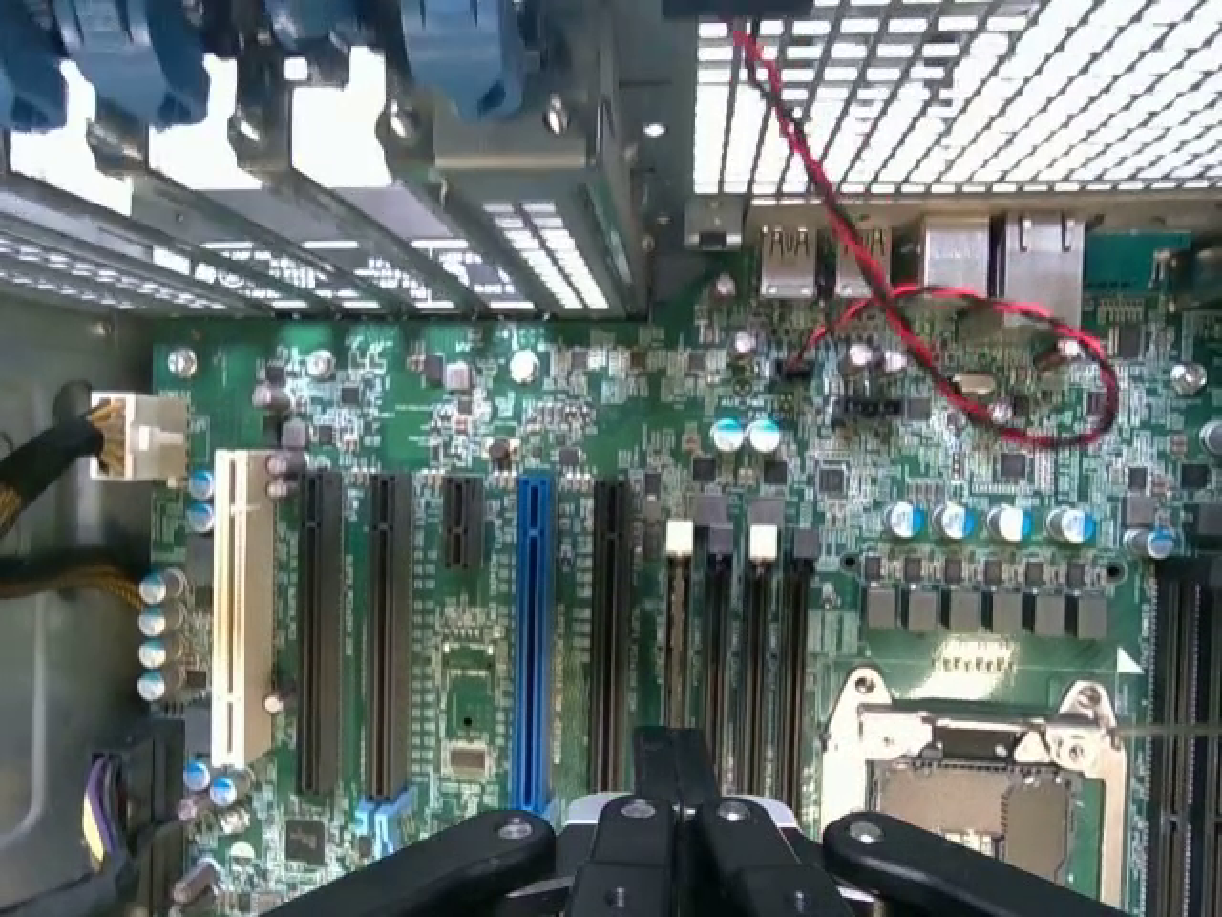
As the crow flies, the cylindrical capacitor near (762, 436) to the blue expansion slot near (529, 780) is 111 millimeters.
